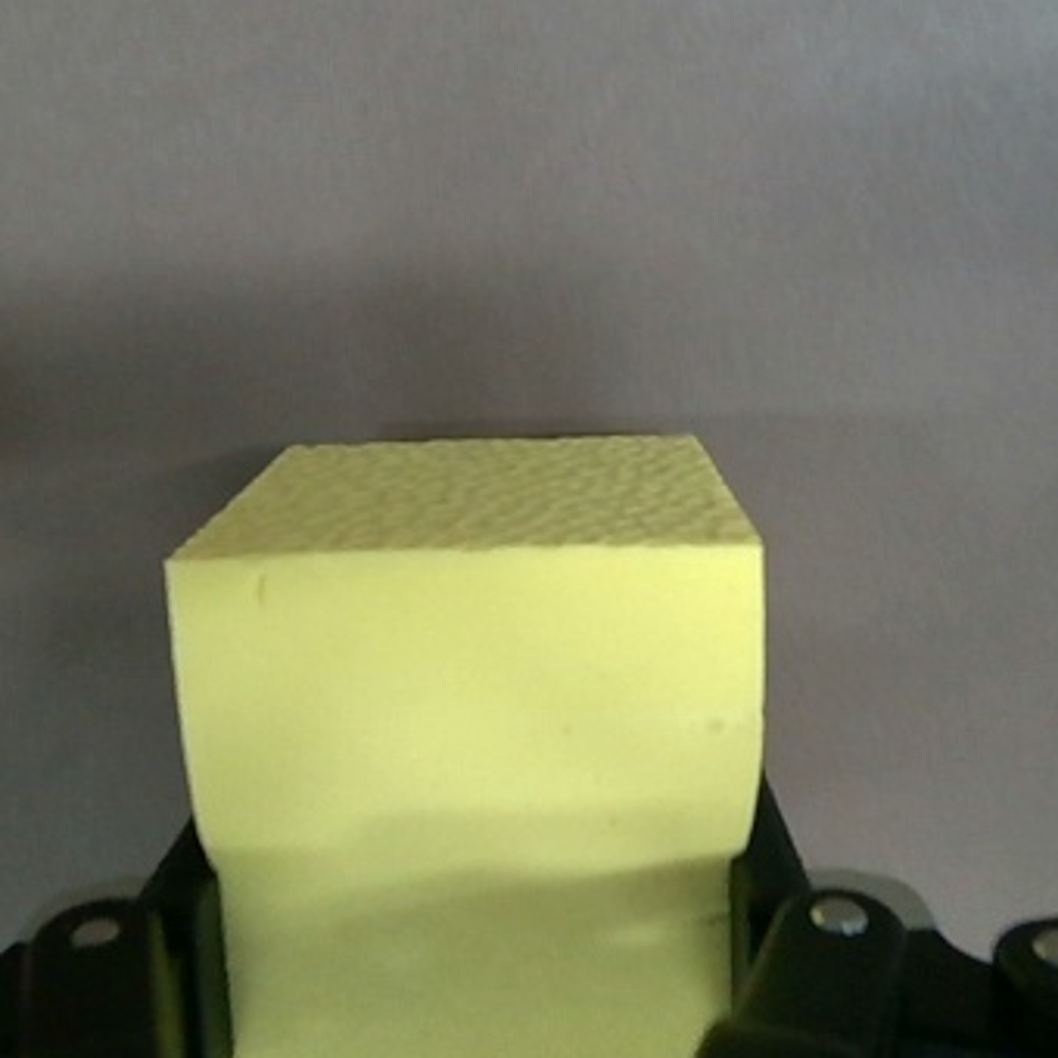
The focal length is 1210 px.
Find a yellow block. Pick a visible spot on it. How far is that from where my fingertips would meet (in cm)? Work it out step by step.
Where the fingertips would meet: pixel (494, 804), depth ~ 16.4 cm
Yellow block: pixel (465, 658), depth ~ 12.4 cm
Forward = object depth - fingertip depth = 12.4 - 16.4 = -4.0 cm
Right of the fingertips ~ 0.0 cm
Down from the fingertips ~ -3.0 cm
Straight-line distance = sqrt(forward**2 + right**2 + down**2) = sqrt((-4.0)**2 + 0.0**2 + (-3.0)**2) = 5.0 cm
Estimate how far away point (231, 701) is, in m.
0.125
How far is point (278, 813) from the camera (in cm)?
12.7
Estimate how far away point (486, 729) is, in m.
0.126
